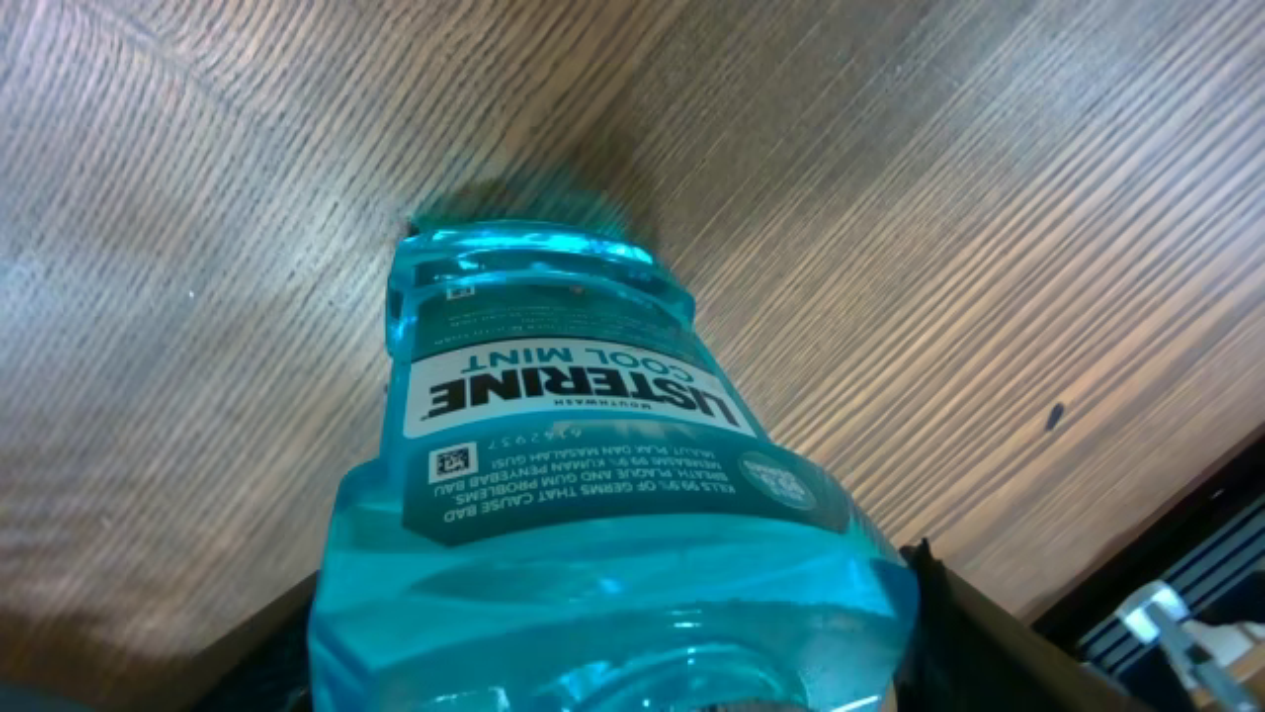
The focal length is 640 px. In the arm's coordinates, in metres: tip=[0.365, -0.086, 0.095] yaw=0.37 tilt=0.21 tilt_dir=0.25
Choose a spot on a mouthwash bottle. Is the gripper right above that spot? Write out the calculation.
Mouthwash bottle: pixel (599, 556)
Going straight down, the gripper lands at: (553, 303)
Error right in the image: about -0.006 m, after correcting for the viewing angle (in raw pixels, the point is right of the landing spot)
Error up in the image: about 0.025 m, after correcting for the viewing angle (in raw pixels, the point is below the landing spot)
Image right, in the arm's axes = (cos(yaw), sin(yaw)) = (cos(0.37), sin(0.37)) = (0.932, 0.362)
Image up, in the arm's axes = (-sin(yaw), cos(yaw)) = (-0.362, 0.932)
Move = error right * image right + error up * image up = -0.006 * (0.932, 0.362) + 0.025 * (-0.362, 0.932) = (-0.015, 0.021) m
New position = tip + move = (0.365, -0.086) + (-0.015, 0.021) = (0.350, -0.065) m
Length of the move = sqrt((-0.015)^2 + 0.021^2) = 0.026 m
Lined up (within 0.02 m)? 0.026 >= 0.02, so no
